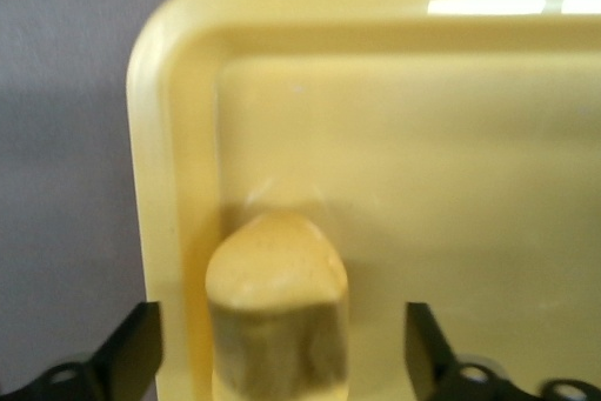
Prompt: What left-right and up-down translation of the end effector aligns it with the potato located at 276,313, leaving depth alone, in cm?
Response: 0.2 cm to the left, then 1.2 cm up.

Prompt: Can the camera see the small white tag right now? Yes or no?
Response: No.

